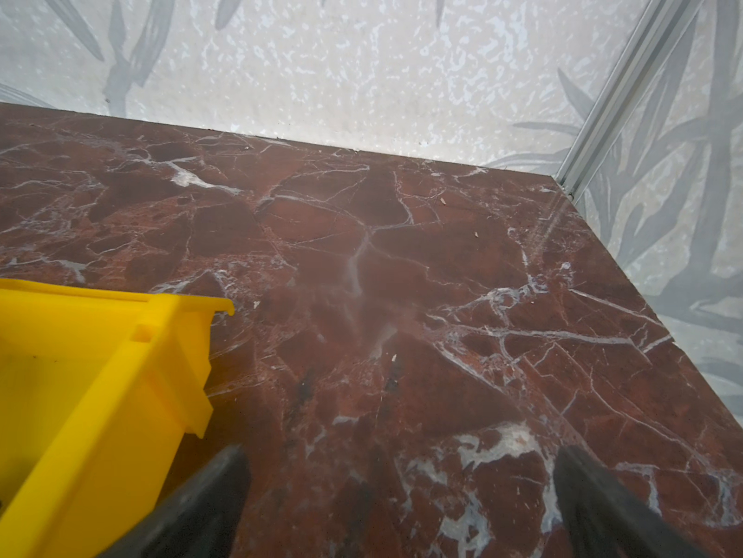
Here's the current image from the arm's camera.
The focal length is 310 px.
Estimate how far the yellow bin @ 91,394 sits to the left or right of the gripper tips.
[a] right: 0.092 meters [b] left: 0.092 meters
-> b
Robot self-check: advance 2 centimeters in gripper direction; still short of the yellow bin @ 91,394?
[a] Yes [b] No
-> b
